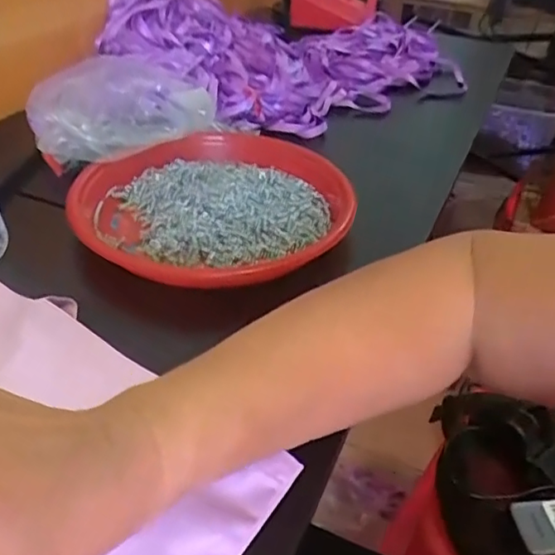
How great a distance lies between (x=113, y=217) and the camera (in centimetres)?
50.6

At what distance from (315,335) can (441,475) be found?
0.39 metres

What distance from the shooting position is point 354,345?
0.29m

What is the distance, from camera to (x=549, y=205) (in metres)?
1.09

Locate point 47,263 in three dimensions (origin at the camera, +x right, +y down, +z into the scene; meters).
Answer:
(-0.193, -0.012, 0.488)

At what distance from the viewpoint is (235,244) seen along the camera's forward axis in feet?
1.54

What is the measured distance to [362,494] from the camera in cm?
111.9

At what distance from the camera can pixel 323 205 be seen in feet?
1.76

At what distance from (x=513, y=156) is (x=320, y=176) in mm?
1672

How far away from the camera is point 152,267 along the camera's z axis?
1.390 feet

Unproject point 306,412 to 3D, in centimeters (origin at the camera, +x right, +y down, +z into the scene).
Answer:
(1.4, 6.5, 28.1)

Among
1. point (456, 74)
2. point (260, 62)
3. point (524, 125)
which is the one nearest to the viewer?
point (260, 62)

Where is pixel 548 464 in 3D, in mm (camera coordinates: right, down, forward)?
(284, 196, 610)

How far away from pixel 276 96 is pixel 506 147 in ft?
5.07

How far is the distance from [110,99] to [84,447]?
1.495 feet

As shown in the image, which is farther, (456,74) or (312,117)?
(456,74)

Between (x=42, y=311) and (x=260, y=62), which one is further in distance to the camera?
(x=260, y=62)

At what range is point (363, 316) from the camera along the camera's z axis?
0.31 m

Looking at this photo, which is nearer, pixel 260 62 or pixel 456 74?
pixel 260 62

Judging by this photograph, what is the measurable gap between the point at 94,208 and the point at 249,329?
0.902ft

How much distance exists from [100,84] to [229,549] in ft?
1.53

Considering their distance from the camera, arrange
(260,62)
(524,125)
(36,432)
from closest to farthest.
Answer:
1. (36,432)
2. (260,62)
3. (524,125)

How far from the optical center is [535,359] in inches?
11.88
